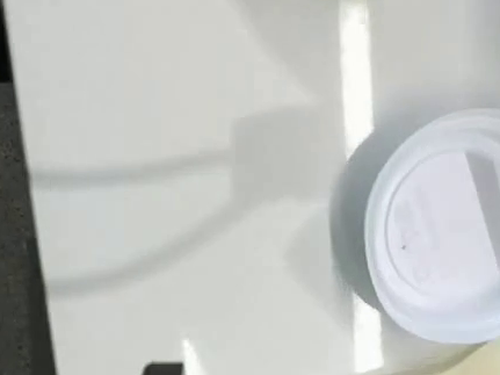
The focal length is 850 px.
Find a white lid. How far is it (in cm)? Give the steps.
Position in the image: (465, 226)
Endpoints: (469, 109), (469, 344)
Size in the image = 344 - 109 = 235 px
Actual size ≈ 9.6 cm
Distance from the camera = focal length · actual size / size in the image = 850 · 9.6 / 235 = 34.7 cm
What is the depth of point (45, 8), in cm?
29.7
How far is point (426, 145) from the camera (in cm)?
34.1
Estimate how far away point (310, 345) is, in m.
0.348
